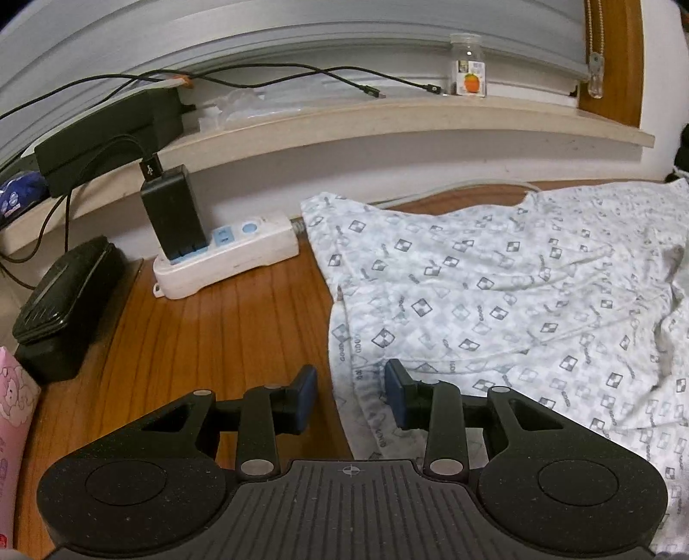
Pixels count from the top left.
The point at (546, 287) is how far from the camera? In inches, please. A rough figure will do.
8 inches

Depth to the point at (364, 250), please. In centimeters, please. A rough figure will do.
23 centimeters

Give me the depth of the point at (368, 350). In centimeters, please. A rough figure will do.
17 centimeters

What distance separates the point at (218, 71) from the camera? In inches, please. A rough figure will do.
10 inches

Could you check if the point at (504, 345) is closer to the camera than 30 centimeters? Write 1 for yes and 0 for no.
1

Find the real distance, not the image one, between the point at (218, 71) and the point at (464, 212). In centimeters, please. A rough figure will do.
30 centimeters

